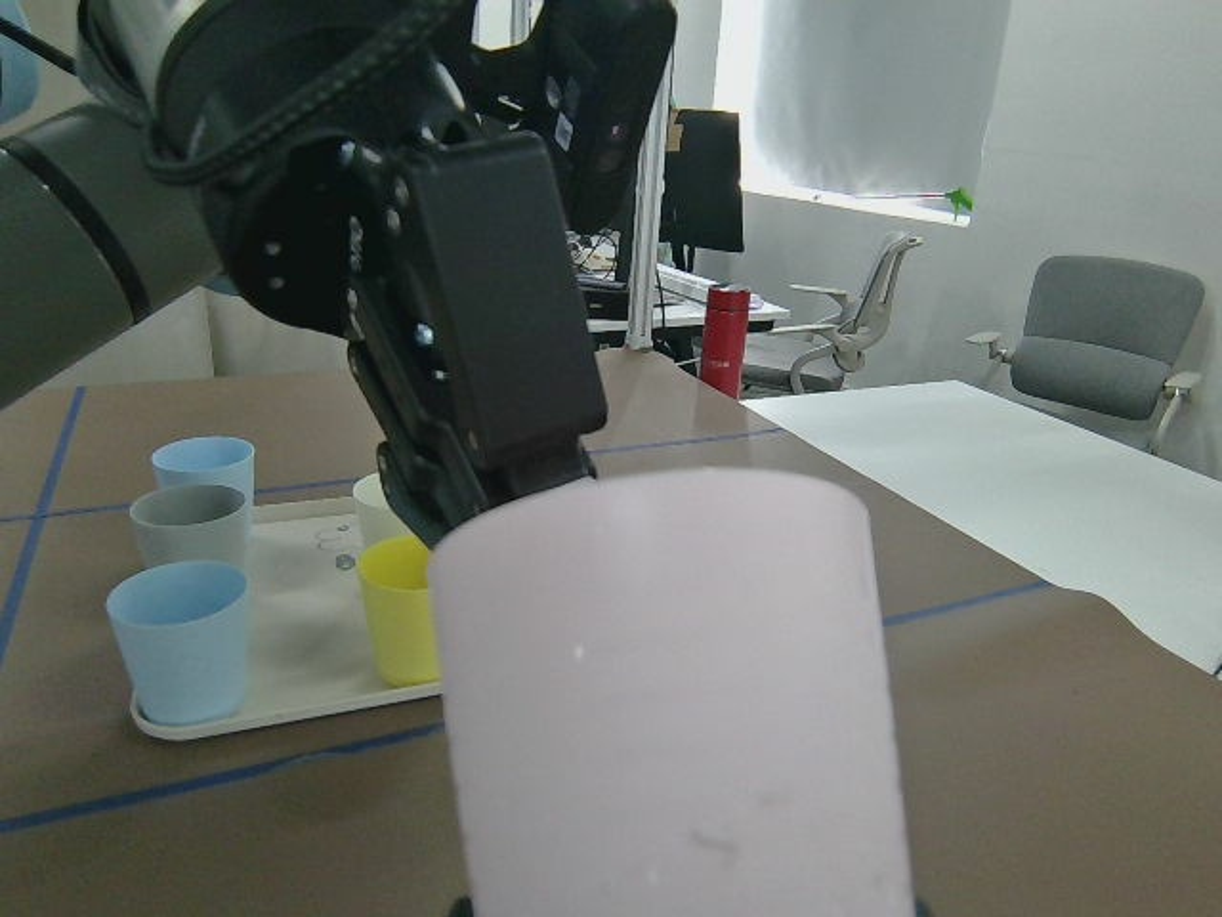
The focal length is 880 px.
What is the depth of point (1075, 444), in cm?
142.7
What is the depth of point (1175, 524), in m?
1.151
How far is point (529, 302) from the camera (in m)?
0.183
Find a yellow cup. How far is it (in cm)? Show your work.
Location: (392, 568)
Opposite edges: (391, 539), (405, 685)
Span in pixels = sqrt((405 - 391)^2 + (685 - 539)^2) = 147 px
Physical span: about 9.6 cm
Depth = focal length * physical span / span in pixels = 880 * 9.6 / 147 = 57.5 cm
